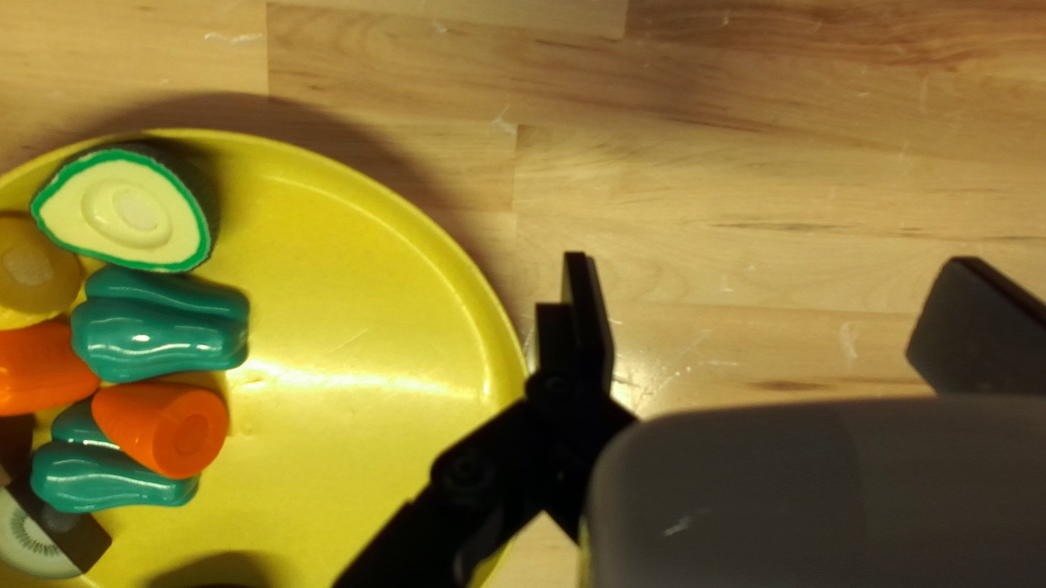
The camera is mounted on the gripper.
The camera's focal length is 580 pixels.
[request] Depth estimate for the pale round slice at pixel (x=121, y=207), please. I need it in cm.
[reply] 20.5 centimeters
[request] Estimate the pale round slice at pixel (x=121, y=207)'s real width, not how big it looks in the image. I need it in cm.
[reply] 5.7 centimeters
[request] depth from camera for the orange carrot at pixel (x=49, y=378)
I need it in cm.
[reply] 21.7 centimeters
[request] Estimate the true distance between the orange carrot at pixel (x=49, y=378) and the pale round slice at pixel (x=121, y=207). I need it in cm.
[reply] 7.3 centimeters
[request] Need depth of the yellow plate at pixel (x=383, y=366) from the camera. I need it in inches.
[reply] 9.8 inches
